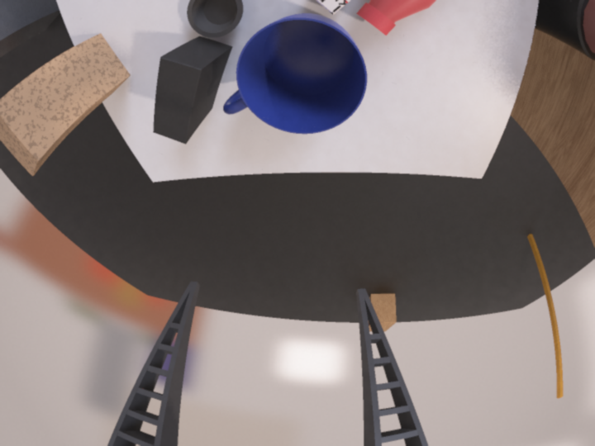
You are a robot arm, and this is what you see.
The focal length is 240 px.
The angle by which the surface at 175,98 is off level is 0°.
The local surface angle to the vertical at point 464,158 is 90°.
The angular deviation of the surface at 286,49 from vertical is 90°.
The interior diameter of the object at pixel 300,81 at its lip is 3 in.
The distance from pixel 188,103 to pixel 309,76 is 5 in.
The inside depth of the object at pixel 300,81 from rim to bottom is 3 in.
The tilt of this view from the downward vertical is 55°.
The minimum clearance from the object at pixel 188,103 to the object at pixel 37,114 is 3 in.
